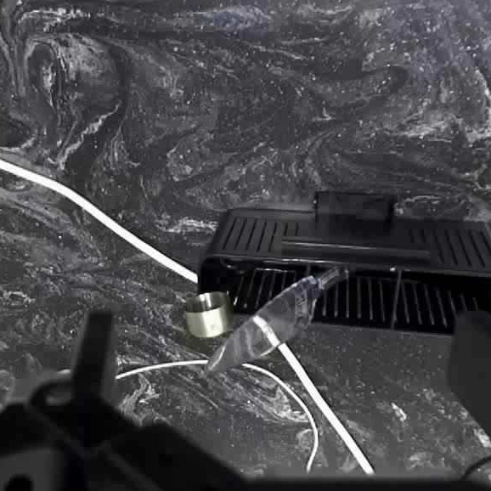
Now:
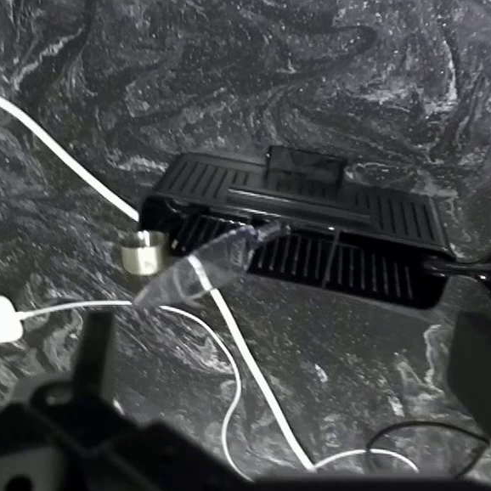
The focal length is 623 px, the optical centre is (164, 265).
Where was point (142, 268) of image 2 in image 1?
[208, 331]
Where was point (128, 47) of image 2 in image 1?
[165, 116]
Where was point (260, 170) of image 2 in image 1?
[309, 217]
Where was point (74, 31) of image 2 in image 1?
[111, 108]
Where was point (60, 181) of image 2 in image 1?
[113, 251]
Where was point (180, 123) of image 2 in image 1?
[224, 181]
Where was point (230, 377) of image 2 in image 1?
[306, 426]
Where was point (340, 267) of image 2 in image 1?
[405, 305]
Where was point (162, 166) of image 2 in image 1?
[211, 225]
